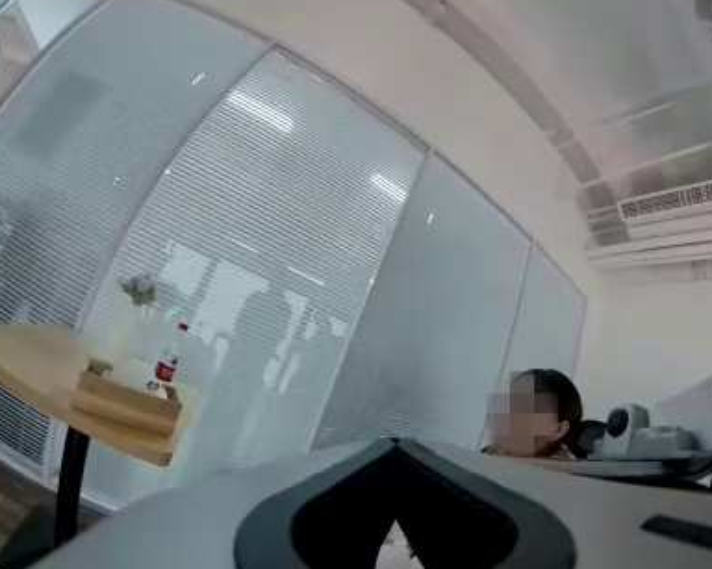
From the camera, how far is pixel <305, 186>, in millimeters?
About 1280 millimeters.

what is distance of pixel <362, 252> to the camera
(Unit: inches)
I'd say 53.1 inches.

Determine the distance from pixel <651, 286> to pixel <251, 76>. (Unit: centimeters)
373.6 centimeters or so.

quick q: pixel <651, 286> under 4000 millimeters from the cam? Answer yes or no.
yes

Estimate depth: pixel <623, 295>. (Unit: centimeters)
About 213.3 centimeters.

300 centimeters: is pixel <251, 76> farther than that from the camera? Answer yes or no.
no

